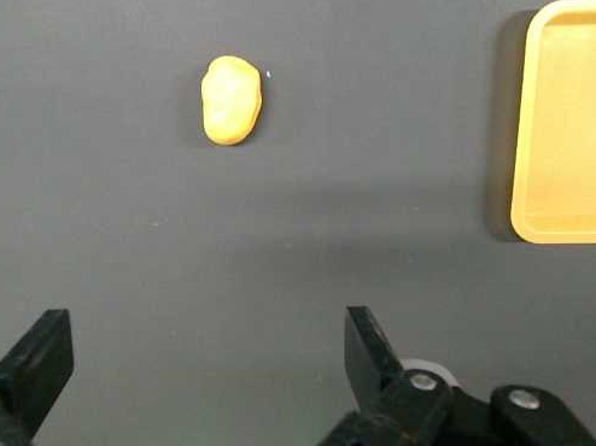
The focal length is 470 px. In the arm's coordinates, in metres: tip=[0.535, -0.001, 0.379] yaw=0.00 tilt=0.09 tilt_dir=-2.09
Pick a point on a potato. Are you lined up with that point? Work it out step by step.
Potato: at (232, 100)
Going straight down, the gripper lands at: (244, 162)
Offset right in the image: about -0.010 m
Offset up in the image: about 0.073 m
Image right, in the arm's axes = (cos(yaw), sin(yaw)) = (cos(0.00), sin(0.00)) = (1.000, 0.000)
Image up, in the arm's axes = (-sin(yaw), cos(yaw)) = (0.000, 1.000)
Move = offset right * image right + offset up * image up = -0.010 * (1.000, 0.000) + 0.073 * (0.000, 1.000) = (-0.010, 0.073) m
New position = tip + move = (0.535, -0.001) + (-0.010, 0.073) = (0.525, 0.072) m
Distance to move = sqrt((-0.010)^2 + 0.073^2) = 0.074 m
Lined up (within 0.02 m)? 0.074 >= 0.02, so no
